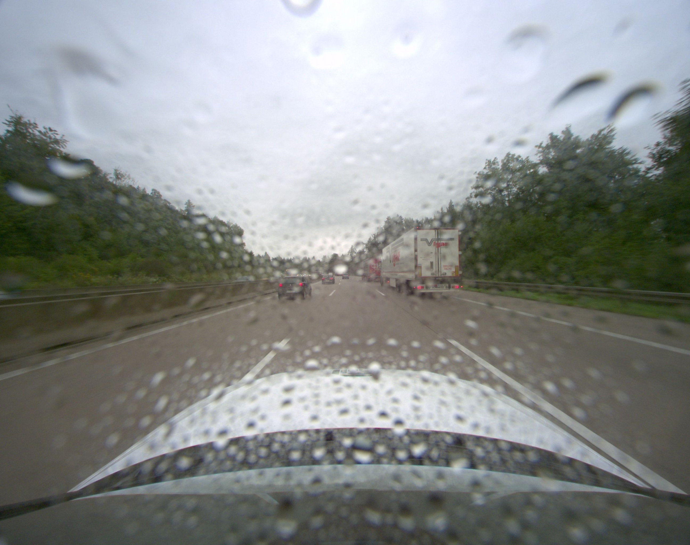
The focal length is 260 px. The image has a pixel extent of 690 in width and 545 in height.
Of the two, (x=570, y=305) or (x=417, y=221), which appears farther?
(x=417, y=221)

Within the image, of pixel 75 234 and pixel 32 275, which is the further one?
pixel 75 234

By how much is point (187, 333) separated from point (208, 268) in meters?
60.0

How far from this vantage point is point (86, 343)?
6085 millimetres

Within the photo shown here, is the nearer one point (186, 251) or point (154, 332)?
point (154, 332)

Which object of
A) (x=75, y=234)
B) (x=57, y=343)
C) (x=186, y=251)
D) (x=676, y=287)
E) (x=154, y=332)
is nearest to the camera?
(x=57, y=343)

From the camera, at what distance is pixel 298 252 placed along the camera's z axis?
45.6 ft

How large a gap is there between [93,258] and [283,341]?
53168 millimetres

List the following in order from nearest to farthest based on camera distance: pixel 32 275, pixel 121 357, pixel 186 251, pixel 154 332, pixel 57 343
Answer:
1. pixel 121 357
2. pixel 57 343
3. pixel 154 332
4. pixel 32 275
5. pixel 186 251

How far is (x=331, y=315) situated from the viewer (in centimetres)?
947

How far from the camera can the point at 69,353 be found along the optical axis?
5.33m

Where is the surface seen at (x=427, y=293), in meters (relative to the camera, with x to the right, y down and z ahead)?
(4.03, 1.18, 13.46)

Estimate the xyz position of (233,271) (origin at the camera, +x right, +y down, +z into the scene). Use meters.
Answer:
(-31.24, 0.18, 69.57)

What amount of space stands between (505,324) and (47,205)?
196 ft

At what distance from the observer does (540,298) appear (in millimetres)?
12705

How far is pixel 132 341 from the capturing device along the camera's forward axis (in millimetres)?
6048

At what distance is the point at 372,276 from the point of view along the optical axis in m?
41.5

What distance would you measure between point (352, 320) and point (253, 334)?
10.3 ft

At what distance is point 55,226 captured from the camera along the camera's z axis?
3978 cm

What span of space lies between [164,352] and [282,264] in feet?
29.6

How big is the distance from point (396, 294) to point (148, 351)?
422 inches

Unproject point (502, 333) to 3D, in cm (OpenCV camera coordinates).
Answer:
(370, 149, 624)

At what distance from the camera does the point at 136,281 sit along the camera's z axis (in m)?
34.9
